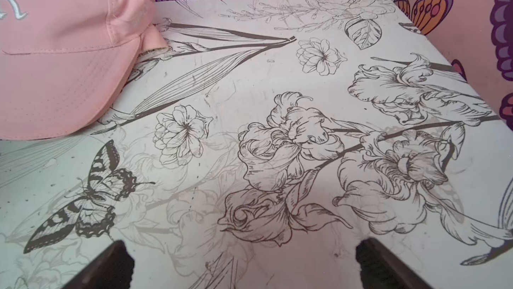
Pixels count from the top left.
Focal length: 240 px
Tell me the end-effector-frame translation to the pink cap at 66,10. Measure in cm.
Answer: 16.0 left; 7.3 up; 16.7 forward
